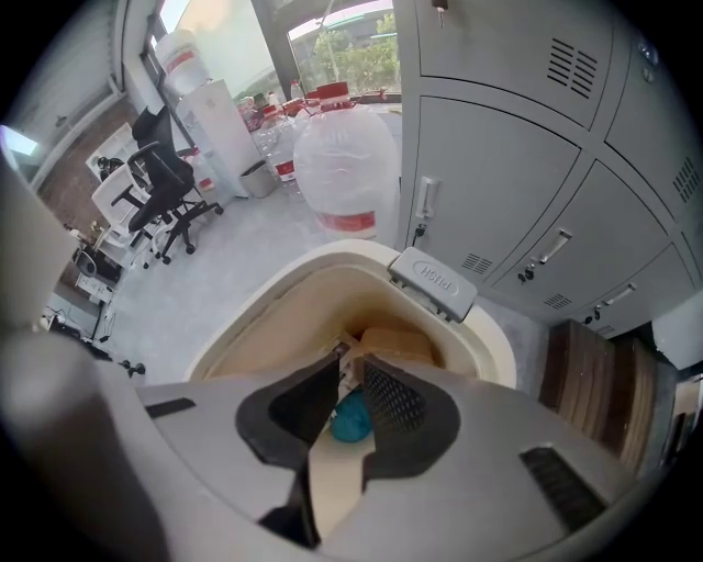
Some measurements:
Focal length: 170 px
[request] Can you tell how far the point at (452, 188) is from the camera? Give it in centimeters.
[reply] 27.2 cm
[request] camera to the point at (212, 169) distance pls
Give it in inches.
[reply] 35.0 in
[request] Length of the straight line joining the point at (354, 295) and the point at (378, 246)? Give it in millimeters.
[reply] 65 mm
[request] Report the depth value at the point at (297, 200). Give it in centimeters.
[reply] 91.5 cm
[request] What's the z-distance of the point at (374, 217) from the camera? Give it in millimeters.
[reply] 406 mm
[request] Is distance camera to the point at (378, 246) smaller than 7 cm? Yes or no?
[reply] no
